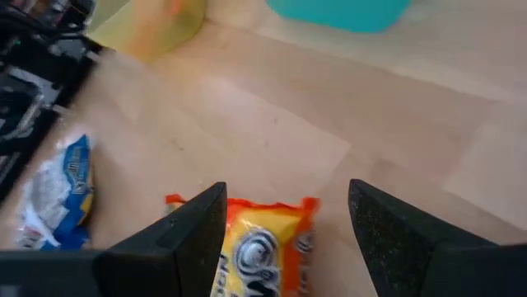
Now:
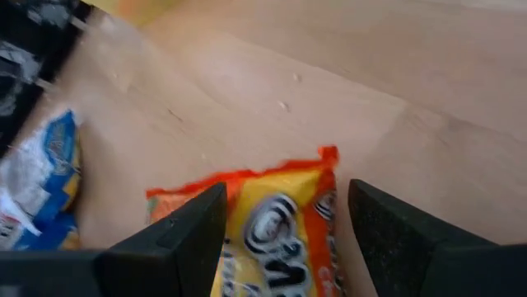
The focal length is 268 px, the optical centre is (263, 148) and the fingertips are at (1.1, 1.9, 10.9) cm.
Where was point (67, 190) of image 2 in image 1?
[82, 207]
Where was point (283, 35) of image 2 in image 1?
[265, 83]
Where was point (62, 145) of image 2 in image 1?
[78, 167]
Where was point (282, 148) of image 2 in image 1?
[261, 179]
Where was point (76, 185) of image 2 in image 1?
[90, 202]
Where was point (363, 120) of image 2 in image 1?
[319, 158]
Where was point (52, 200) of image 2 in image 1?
[69, 215]
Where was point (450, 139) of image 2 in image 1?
[377, 175]
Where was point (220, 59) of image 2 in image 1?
[215, 99]
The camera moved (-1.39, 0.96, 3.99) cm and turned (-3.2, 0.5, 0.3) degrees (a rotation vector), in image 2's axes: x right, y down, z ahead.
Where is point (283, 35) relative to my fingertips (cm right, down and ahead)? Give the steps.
Same point in image 1: (265, 83)
Lens distortion: small
With the camera's turn undone = (265, 83) rotated by (3.2, -0.5, -0.3) degrees = (262, 67)
Parallax in y = 67 − 35 = 32 px
Pixels from centre = 67 − 148 = -81 px
Depth = (focal length × move down − pixels from centre × move ahead) ÷ parallax = (268 × 0.96 − (-81) × 3.99) ÷ 32 = (257.28 − (-323.19)) ÷ 32 = 580.47 ÷ 32 = 18.1 cm
Right of the camera = (x − centre x) × depth ÷ focal length = (283 − 263) × 18.1 ÷ 268 = 1.4 cm
Down from the camera = (y − centre y) × depth ÷ focal length = (35 − 148) × 18.1 ÷ 268 = -7.6 cm
Offset = (right, down, depth) − fingertips = (1.4, -7.6, 18.1) − (1.1, 1.9, 10.9) = (0.3, -9.5, 7.2) cm
If I closed now, would that point be between the fingertips? no
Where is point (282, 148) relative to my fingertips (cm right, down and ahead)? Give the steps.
Same point in image 1: (261, 179)
Lens distortion: small
With the camera's turn undone = (261, 179) rotated by (3.2, -0.5, -0.3) degrees = (259, 164)
Parallax in x = 259 − 282 = -23 px
Pixels from centre = 259 − 263 = -4 px
Depth = (focal length × move right − pixels from centre × move ahead) ÷ parallax = (268 × (-1.39) − (-4) × 3.99) ÷ (-23) = (-372.52 − (-15.96)) ÷ (-23) = -356.56 ÷ (-23) = 15.5 cm
Right of the camera = (x − centre x) × depth ÷ focal length = (282 − 263) × 15.5 ÷ 268 = 1.1 cm
Down from the camera = (y − centre y) × depth ÷ focal length = (148 − 148) × 15.5 ÷ 268 = 0.0 cm
Offset = (right, down, depth) − fingertips = (1.1, 0.0, 15.5) − (1.1, 1.9, 10.9) = (0.0, -1.9, 4.6) cm
If I closed now, would that point be between the fingertips? no
